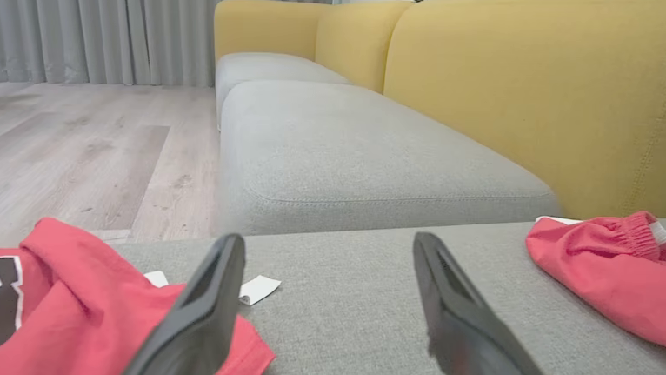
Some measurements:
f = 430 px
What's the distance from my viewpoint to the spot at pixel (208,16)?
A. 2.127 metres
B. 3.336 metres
B.
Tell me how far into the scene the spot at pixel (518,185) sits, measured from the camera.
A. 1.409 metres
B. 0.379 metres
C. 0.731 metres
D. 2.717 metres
C.
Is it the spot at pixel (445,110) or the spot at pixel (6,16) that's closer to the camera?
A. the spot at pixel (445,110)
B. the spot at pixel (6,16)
A.
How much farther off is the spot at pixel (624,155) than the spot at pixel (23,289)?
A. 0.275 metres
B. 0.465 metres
B.
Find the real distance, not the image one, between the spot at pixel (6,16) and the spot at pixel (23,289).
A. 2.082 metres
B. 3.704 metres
B.
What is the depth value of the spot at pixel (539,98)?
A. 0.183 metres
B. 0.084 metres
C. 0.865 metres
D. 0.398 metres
C.
